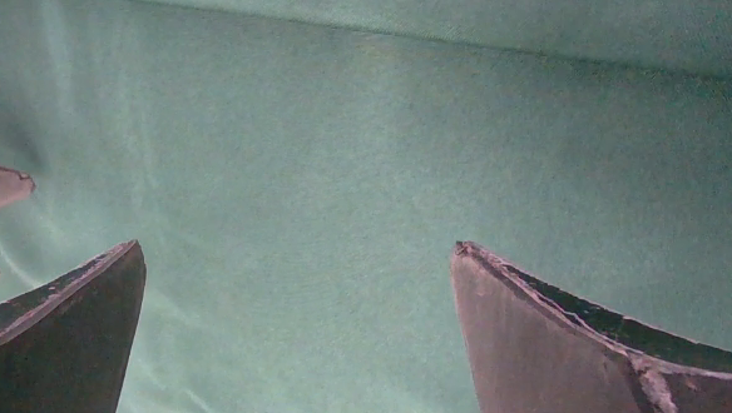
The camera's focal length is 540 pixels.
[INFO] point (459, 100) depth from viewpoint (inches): 7.0
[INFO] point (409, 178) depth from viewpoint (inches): 7.7
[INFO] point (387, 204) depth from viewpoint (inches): 8.0
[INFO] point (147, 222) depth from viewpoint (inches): 11.1
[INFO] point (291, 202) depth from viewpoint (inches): 8.9
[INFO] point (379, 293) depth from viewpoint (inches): 8.7
